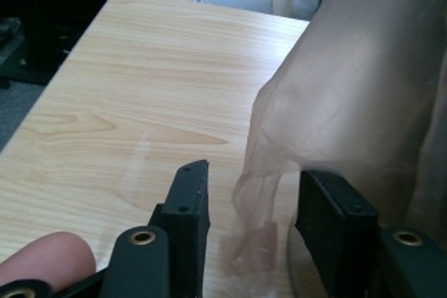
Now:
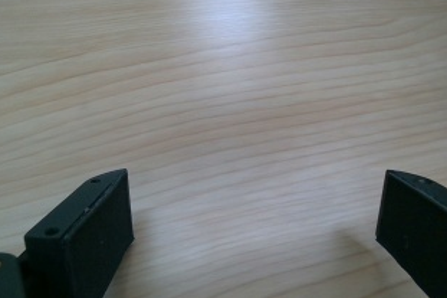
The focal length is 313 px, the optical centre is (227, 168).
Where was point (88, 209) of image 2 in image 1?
on the gripper
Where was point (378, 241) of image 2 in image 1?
on the gripper
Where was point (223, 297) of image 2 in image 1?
out of view
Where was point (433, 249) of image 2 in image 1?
on the gripper
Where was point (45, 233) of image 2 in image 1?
on the gripper
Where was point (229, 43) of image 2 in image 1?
out of view
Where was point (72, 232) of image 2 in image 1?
on the gripper
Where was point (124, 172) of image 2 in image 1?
on the gripper
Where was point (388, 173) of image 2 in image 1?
on the gripper
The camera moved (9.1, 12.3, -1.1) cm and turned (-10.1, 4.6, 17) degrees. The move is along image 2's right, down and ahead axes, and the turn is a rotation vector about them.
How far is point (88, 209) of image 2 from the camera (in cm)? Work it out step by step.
In image 1: it moves with the camera, so can't triangulate
Estimated depth ≈ 6.9 cm
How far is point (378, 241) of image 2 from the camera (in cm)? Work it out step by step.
In image 1: it moves with the camera, so can't triangulate
Estimated depth ≈ 10.3 cm
